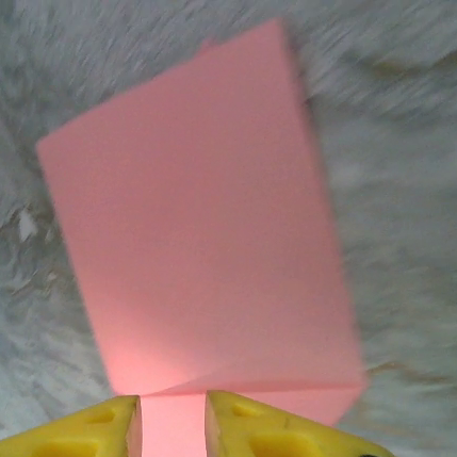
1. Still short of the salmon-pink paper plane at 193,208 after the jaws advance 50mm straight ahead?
yes
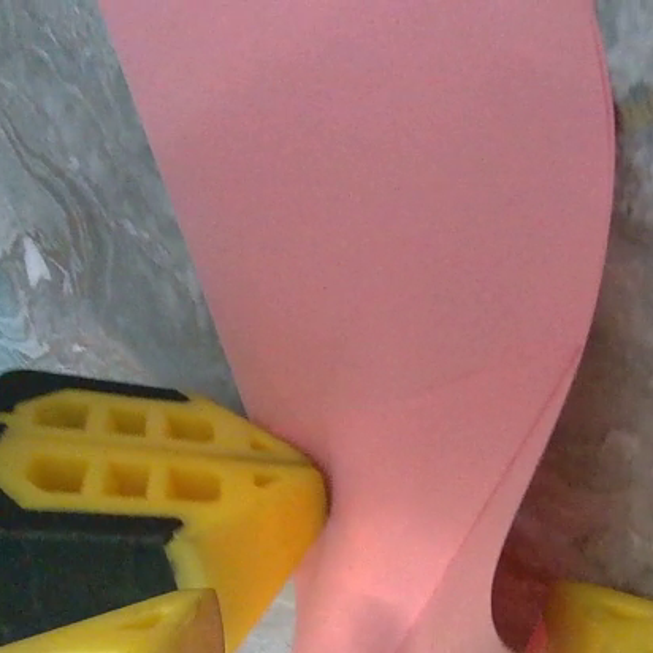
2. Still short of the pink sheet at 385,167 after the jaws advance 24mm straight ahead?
yes
